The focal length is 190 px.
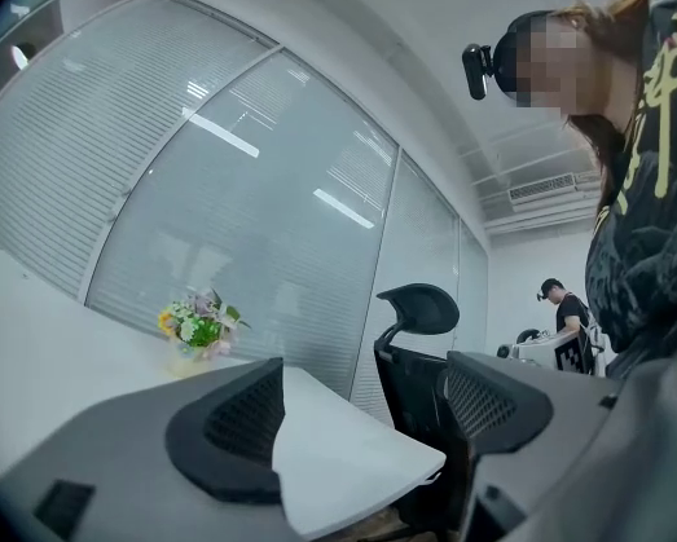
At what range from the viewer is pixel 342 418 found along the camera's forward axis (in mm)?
388

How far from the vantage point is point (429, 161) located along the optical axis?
1381mm

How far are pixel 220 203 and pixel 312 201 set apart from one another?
0.374 meters

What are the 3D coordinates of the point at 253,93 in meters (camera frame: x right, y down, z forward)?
(-0.417, -0.788, 0.665)

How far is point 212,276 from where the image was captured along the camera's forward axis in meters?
0.617

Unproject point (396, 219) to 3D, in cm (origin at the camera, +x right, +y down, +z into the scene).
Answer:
(35.0, -31.4, 112.1)

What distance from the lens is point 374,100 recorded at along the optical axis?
3.460ft

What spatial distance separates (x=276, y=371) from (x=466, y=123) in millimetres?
2482

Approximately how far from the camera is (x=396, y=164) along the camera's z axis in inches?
46.07

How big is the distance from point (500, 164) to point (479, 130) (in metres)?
0.560

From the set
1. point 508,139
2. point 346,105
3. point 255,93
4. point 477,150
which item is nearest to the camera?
point 255,93

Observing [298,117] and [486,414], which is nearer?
[486,414]

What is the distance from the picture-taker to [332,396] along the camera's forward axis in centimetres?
50.8

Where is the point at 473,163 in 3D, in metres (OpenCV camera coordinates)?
(1.631, -1.318, 1.849)

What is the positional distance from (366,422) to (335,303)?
0.532m

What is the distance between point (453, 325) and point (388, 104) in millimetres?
1573

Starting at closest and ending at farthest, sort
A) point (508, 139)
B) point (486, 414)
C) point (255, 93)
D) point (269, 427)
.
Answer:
point (486, 414), point (269, 427), point (255, 93), point (508, 139)

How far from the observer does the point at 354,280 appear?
36.73 inches

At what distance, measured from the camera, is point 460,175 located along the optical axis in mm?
1787

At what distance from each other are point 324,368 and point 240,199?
75.7 centimetres

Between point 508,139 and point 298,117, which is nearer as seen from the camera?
point 298,117

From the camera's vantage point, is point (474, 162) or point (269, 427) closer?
point (269, 427)

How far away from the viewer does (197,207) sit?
58.7 centimetres
